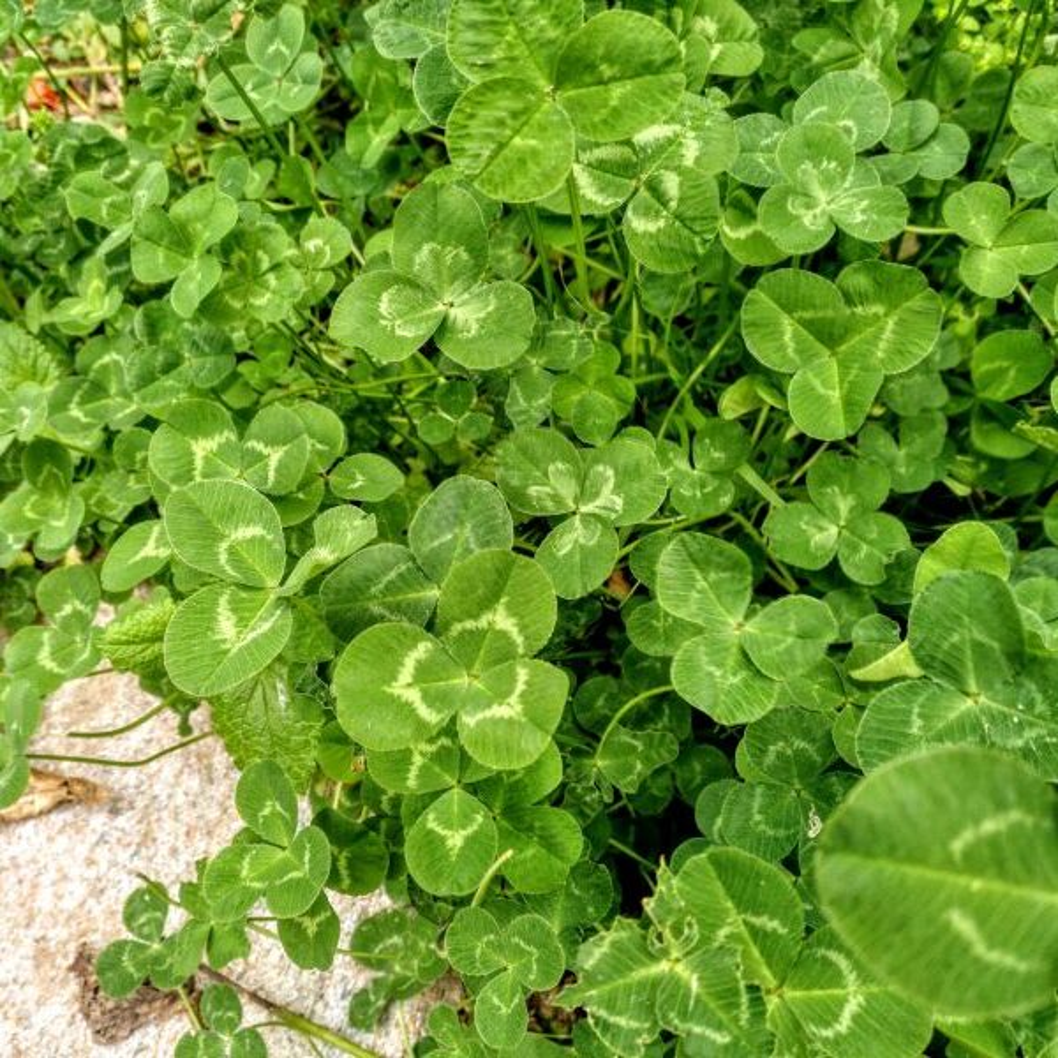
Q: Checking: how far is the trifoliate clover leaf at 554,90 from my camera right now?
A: roughly 25.6 centimetres
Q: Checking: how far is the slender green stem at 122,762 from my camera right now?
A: roughly 32.3 centimetres
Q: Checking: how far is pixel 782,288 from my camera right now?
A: roughly 30.2 centimetres
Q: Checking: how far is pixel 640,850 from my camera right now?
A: roughly 32.1 centimetres
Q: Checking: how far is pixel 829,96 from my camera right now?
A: roughly 32.2 centimetres
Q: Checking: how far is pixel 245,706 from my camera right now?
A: roughly 29.6 centimetres
